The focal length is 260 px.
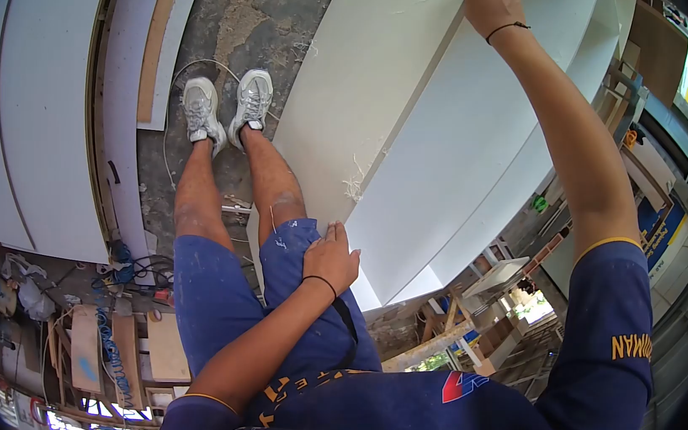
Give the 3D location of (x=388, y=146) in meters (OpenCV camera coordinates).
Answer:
(0.073, -0.112, 0.411)

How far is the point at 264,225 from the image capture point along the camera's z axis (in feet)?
1.68

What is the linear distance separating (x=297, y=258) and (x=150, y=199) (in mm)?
761

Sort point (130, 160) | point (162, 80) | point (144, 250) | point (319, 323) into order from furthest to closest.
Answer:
point (144, 250), point (130, 160), point (162, 80), point (319, 323)

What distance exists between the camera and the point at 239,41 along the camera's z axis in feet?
1.89

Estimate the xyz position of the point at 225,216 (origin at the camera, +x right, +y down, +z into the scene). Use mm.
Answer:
(-499, 12, 1017)

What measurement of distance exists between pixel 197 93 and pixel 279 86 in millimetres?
267

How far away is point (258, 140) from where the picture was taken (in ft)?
2.15

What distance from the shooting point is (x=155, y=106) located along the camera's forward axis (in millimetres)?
572

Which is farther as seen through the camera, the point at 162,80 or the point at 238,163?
the point at 238,163

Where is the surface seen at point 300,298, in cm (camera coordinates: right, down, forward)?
(-6.2, 12.1, 36.0)

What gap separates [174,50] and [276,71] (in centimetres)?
32.9

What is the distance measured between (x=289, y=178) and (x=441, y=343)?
10.176ft

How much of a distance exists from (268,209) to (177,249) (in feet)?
0.68

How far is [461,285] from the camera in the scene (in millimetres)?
3890

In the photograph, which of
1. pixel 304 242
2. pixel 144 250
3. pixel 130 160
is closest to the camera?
pixel 304 242

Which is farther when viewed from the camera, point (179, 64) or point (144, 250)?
point (144, 250)

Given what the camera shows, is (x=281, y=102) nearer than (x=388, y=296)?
Yes

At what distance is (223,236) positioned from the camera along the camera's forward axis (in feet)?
1.41

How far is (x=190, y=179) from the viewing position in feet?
1.62

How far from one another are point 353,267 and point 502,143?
0.58 meters

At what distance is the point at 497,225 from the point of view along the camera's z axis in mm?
1143

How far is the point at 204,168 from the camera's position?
21.92 inches
